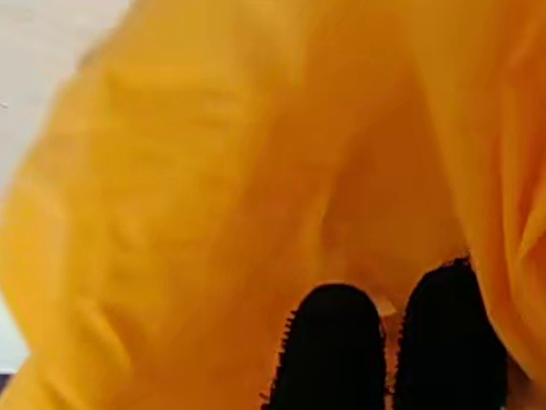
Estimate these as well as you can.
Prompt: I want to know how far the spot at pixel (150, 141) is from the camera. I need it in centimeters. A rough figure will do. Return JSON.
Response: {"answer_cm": 16}

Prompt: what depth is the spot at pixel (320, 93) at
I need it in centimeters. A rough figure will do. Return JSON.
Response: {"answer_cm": 14}

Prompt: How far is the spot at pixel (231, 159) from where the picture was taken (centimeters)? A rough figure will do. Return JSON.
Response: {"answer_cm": 15}

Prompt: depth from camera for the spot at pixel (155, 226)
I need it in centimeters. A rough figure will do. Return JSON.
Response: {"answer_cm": 16}

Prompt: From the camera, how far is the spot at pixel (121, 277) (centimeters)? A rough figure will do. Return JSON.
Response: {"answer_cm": 16}

